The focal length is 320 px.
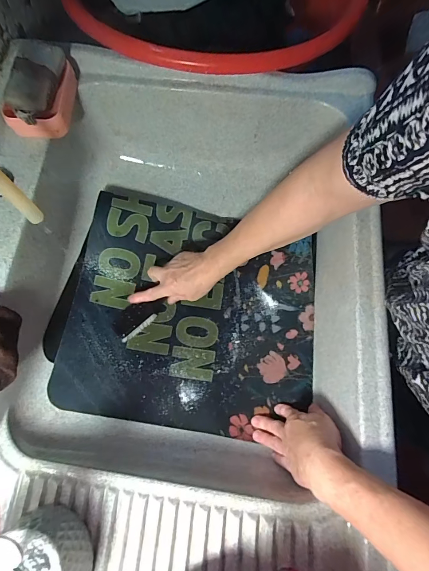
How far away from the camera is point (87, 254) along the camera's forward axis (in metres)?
0.561

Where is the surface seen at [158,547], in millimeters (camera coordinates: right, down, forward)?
(-65, 295, 366)

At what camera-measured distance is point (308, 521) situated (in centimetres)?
37.5

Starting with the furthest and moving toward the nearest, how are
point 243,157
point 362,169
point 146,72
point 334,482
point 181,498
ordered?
point 243,157, point 146,72, point 181,498, point 334,482, point 362,169

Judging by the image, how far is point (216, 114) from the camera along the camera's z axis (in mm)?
536

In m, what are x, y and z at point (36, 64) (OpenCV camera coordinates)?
(-0.251, -0.311, 0.429)

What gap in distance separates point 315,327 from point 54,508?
0.427 m

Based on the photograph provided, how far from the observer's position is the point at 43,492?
38.6 centimetres

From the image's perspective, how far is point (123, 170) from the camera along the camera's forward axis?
2.053ft

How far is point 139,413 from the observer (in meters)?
0.520

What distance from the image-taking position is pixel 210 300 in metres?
0.604

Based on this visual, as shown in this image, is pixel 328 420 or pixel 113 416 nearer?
pixel 328 420

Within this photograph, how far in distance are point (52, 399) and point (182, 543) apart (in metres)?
0.278

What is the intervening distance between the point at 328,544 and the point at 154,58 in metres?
0.663

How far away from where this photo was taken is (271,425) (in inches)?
19.24

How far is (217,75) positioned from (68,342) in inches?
19.05

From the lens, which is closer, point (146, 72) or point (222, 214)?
point (146, 72)

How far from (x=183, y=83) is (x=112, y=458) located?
0.577 meters

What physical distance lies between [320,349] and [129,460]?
32.4cm

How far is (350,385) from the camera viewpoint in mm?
405

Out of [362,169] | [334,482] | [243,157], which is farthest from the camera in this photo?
[243,157]

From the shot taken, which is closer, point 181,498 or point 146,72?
point 181,498

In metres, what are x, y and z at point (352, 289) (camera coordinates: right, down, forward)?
(0.175, 0.005, 0.433)
